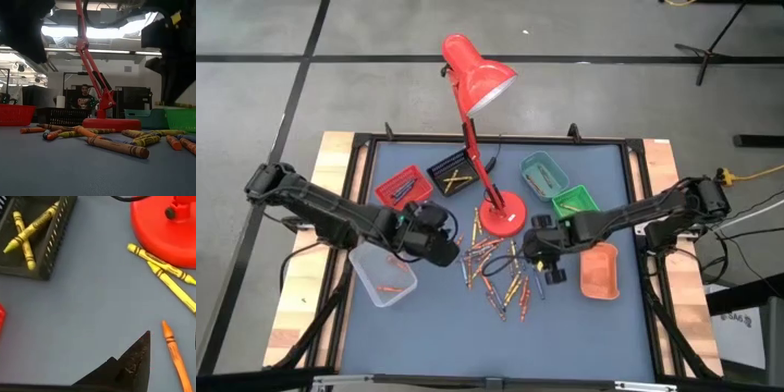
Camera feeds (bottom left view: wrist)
estimated depth of the orange crayon at (179, 369): 219 mm.
closer: point (180, 219) or point (21, 241): Point (180, 219).
point (18, 206) z-depth: 329 mm.
